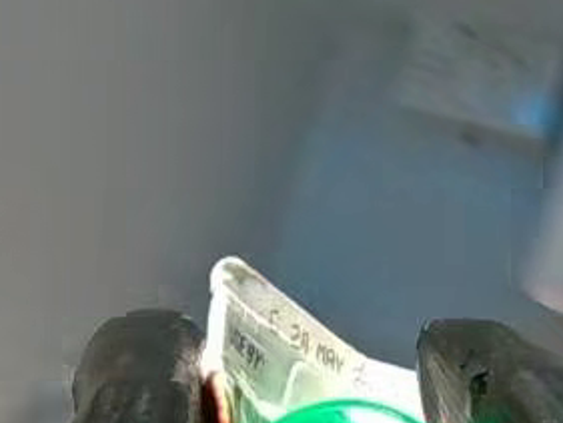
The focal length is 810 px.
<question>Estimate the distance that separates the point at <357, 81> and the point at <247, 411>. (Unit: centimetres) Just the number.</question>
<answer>38.2</answer>
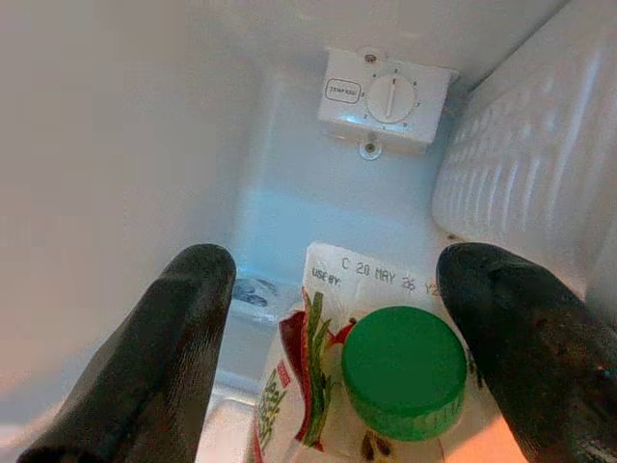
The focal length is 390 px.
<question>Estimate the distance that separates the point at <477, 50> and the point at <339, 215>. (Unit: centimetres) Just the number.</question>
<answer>13.8</answer>
